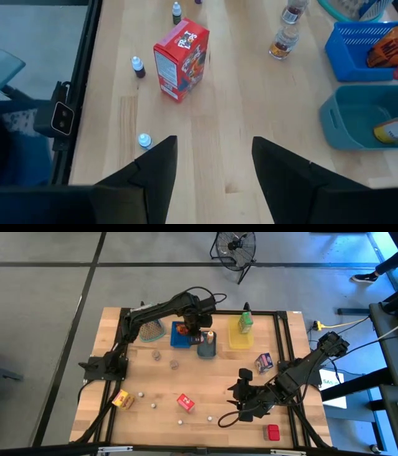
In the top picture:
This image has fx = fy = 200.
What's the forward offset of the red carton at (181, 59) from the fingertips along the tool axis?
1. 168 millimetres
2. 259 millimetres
1
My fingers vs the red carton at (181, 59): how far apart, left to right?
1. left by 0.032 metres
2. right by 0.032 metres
1
